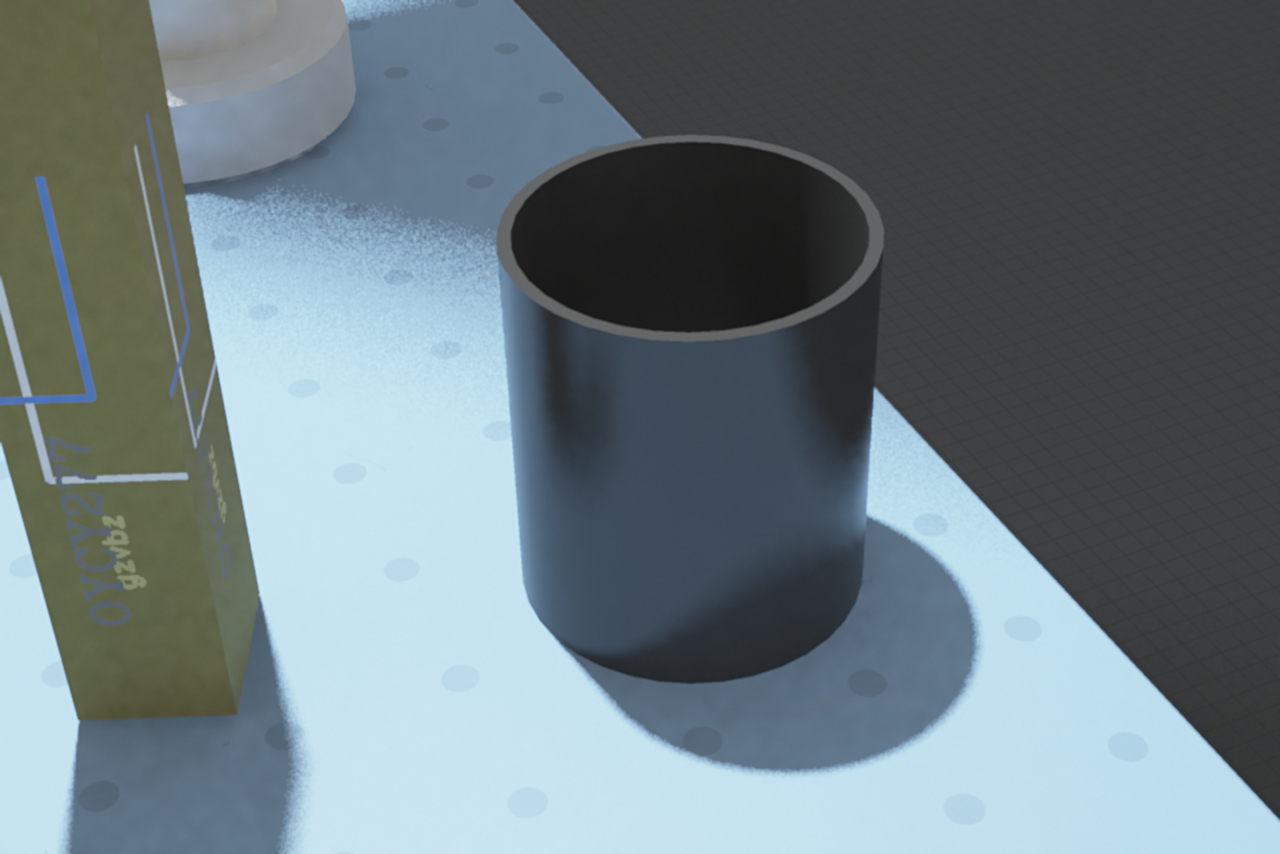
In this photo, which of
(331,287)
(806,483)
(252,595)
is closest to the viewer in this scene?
(806,483)

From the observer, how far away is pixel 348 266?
0.587m

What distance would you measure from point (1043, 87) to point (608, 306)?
1975 mm

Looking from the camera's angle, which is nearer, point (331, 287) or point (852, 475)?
point (852, 475)

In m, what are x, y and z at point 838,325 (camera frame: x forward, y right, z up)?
(0.402, 0.040, 0.021)

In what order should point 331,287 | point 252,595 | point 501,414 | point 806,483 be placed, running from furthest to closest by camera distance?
1. point 331,287
2. point 501,414
3. point 252,595
4. point 806,483

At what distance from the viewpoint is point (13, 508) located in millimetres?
501

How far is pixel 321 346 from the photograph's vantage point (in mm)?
555

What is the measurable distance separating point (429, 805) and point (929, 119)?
6.438 ft

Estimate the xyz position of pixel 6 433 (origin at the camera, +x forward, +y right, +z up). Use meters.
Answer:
(0.391, -0.125, -0.001)

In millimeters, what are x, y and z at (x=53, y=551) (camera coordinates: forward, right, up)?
(410, -122, -26)

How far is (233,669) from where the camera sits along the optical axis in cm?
43.8

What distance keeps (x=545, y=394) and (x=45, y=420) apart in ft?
0.330

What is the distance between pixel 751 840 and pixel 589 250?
14.1 cm

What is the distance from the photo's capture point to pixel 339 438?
52.1 cm

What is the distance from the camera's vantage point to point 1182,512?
172.7 centimetres

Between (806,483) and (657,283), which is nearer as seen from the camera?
(806,483)

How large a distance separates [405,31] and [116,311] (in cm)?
35.8

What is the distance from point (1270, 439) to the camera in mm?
1805

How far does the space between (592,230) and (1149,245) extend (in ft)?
5.601

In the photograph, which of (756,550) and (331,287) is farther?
(331,287)

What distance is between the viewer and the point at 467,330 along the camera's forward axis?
559mm

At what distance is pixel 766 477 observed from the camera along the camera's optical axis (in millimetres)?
413
